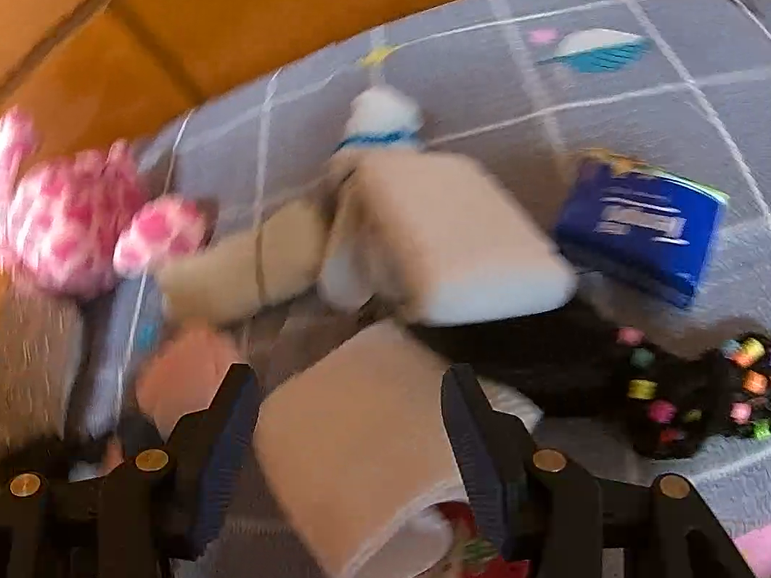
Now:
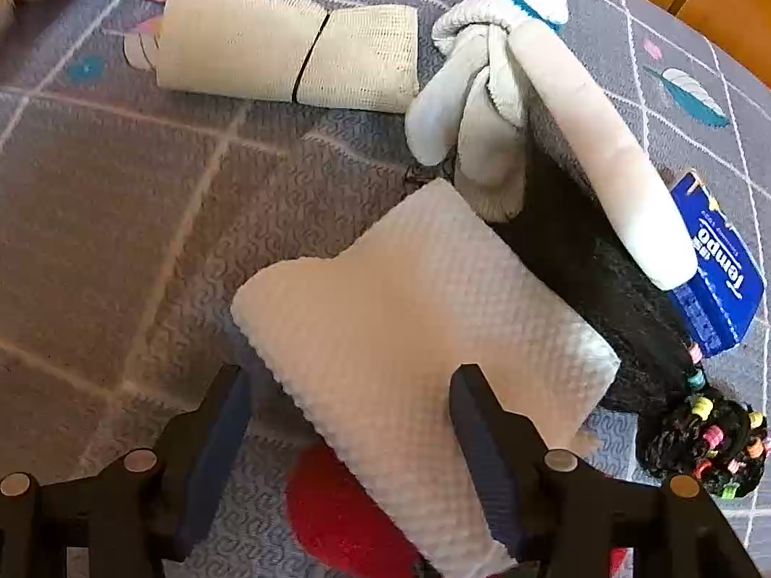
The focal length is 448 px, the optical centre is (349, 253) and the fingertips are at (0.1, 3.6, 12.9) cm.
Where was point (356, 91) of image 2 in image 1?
[298, 278]
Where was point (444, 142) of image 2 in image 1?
[362, 283]
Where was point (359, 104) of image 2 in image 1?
[305, 287]
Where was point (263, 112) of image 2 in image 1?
[258, 321]
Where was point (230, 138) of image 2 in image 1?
[243, 349]
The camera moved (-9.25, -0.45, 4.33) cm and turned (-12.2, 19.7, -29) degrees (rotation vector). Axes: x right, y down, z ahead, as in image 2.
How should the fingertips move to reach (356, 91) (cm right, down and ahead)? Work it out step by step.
Match in image 1: (298, 278)
Lens distortion: small
Without the rotation = (298, 278) rotated by (12.2, -19.7, 29) degrees = (152, 109)
Parallax in x = 152 - 356 = -204 px
Pixels from centre = 152 - 349 = -197 px
Depth = (focal length · move right - pixels from centre · move ahead) / parallax = (448 · (-9.25) - (-197) · 4.33) / (-204) = (-4144 - (-853.01)) / (-204) = -3290.99 / (-204) = 16.1 cm
Right of the camera ≈ 0.3 cm
Down from the camera ≈ -6.1 cm
Offset = (right, down, depth) - fingertips = (0.3, -6.1, 16.1) - (0.1, 3.6, 12.9) = (0.2, -9.7, 3.2) cm
Between the fingers? no
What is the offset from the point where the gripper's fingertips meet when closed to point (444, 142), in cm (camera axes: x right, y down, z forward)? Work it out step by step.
Match in image 1: (362, 283)
Lens distortion: small
Without the rotation = (362, 283) rotated by (12.2, -19.7, 29) degrees = (216, 152)
Parallax in x = 216 - 444 = -228 px
Pixels from centre = 216 - 349 = -133 px
Depth = (focal length · move right - pixels from centre · move ahead) / parallax = (448 · (-9.25) - (-133) · 4.33) / (-228) = (-4144 - (-575.89)) / (-228) = -3568.11 / (-228) = 15.6 cm
Right of the camera ≈ 3.5 cm
Down from the camera ≈ -4.0 cm
Offset = (right, down, depth) - fingertips = (3.5, -4.0, 15.6) - (0.1, 3.6, 12.9) = (3.4, -7.6, 2.7) cm
Between the fingers? no
